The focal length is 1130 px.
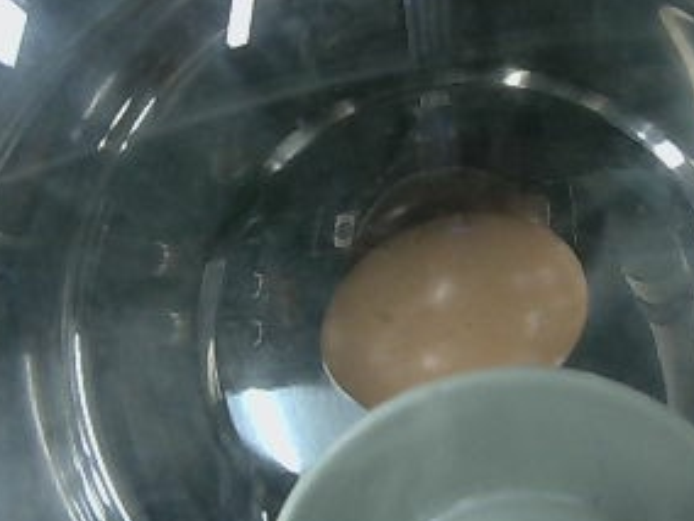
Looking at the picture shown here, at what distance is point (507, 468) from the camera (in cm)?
15.3

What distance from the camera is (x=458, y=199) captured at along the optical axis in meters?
0.270

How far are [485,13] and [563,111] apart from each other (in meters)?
0.034

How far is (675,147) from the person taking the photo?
25.7 centimetres

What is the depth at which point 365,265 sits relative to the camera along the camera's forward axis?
0.855 ft

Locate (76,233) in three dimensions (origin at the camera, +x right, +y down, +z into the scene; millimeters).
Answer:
(-56, -6, 239)

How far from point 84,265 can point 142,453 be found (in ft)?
0.161

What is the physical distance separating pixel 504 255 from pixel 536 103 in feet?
0.126

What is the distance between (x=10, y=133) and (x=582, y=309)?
12.9 centimetres

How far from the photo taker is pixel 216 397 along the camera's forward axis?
277mm

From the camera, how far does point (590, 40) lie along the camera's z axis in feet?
0.803

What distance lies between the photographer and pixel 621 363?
280mm

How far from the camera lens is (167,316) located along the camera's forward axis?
26.7 cm

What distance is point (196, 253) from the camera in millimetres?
266

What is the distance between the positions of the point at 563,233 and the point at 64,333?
0.382ft

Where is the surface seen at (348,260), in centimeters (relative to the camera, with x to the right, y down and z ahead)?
(0.0, 0.0, 27.2)

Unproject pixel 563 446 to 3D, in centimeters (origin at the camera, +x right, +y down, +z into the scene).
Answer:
(2.9, 2.5, 15.4)
